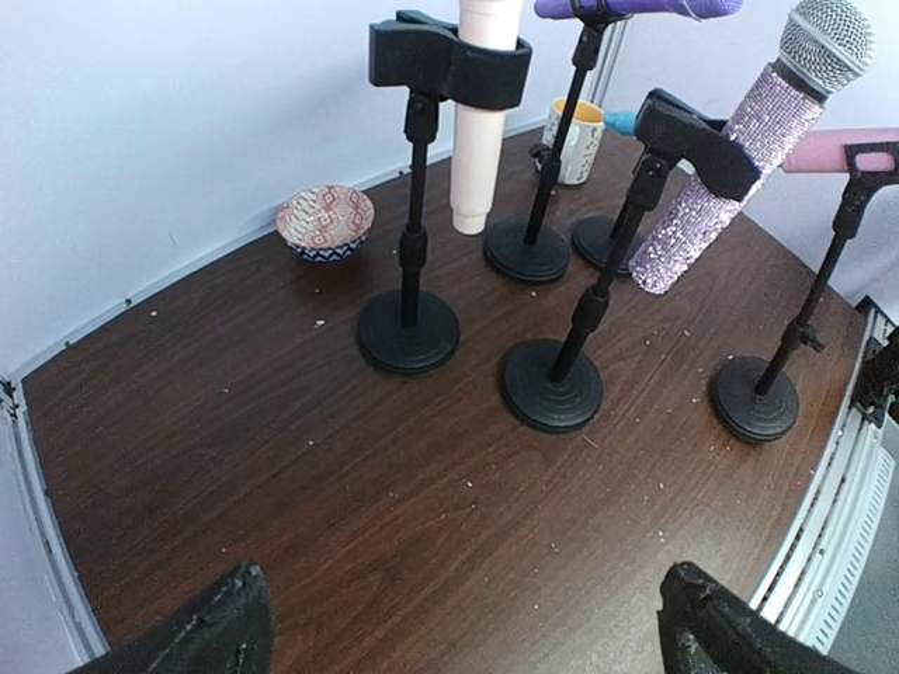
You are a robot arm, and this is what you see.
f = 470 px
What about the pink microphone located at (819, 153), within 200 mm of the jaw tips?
No.
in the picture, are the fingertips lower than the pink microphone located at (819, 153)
Yes.
